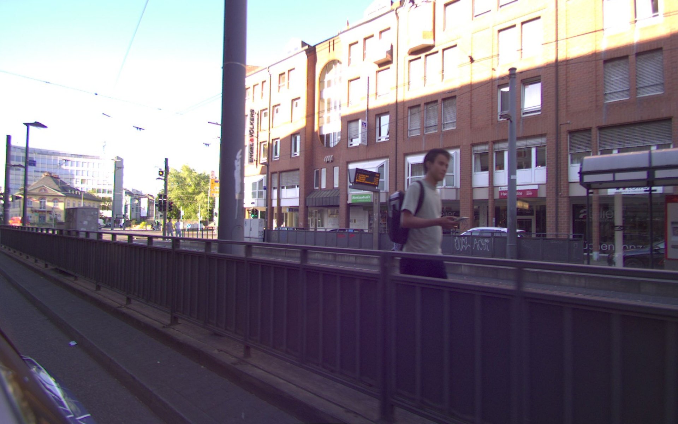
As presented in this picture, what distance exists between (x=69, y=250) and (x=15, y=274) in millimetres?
2995

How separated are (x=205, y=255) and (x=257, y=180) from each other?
19923 mm

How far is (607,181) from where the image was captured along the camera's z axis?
28.5 feet

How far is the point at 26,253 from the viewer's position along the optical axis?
1051cm

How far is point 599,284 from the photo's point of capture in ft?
27.0

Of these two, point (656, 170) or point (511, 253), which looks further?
point (511, 253)

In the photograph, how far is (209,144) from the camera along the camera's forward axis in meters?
17.6

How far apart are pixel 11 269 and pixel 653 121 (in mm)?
25148

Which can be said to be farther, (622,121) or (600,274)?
(622,121)

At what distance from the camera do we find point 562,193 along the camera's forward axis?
1836cm

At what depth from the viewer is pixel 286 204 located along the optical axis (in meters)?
33.3

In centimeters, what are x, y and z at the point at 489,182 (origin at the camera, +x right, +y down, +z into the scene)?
(926, -161, 2088)

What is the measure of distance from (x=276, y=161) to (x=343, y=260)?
896 inches

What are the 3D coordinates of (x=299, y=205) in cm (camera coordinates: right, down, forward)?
(-314, -45, 3202)

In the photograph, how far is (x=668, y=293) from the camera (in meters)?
7.44

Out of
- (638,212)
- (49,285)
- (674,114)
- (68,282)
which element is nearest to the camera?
(68,282)

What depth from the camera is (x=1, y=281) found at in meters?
8.56

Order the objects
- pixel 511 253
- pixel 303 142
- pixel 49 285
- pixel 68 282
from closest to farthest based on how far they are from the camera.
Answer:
1. pixel 68 282
2. pixel 49 285
3. pixel 511 253
4. pixel 303 142

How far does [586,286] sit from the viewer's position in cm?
840

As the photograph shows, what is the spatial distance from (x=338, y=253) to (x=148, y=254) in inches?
353

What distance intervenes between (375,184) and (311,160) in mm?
18231

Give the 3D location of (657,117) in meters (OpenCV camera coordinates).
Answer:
(14.76, -4.15, 16.05)

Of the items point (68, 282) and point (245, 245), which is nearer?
point (68, 282)
